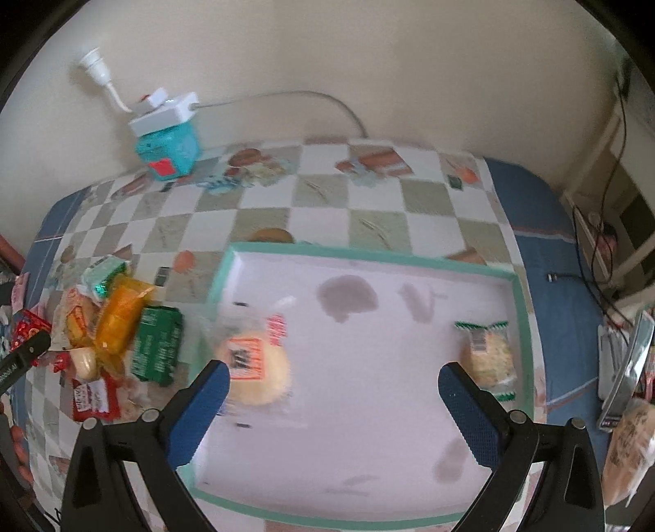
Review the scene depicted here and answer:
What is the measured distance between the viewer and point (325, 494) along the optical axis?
6.13 inches

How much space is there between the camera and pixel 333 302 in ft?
0.746

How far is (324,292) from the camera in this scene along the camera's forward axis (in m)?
0.231

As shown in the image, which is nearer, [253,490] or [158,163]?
[253,490]

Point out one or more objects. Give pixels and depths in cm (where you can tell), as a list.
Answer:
- green-edged cracker packet (487, 356): 18.2 cm
- teal-rimmed white tray (369, 256): 22.4 cm
- clear wrap (256, 368)

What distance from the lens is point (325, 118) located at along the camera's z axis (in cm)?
31.5

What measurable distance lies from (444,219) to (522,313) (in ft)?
0.467

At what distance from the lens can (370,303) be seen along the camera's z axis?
227 millimetres

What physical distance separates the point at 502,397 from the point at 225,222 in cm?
34.7

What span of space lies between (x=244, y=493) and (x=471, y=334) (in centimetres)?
24.3

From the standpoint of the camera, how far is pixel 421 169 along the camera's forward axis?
1.006ft

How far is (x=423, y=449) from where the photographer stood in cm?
17.1

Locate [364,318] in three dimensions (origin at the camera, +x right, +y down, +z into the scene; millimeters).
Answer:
(29, 27, 221)

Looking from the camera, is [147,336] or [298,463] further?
[147,336]

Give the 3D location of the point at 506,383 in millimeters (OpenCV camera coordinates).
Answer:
(156, 85, 173)

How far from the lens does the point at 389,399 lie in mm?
191

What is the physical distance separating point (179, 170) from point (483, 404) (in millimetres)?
436

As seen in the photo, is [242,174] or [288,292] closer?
[288,292]
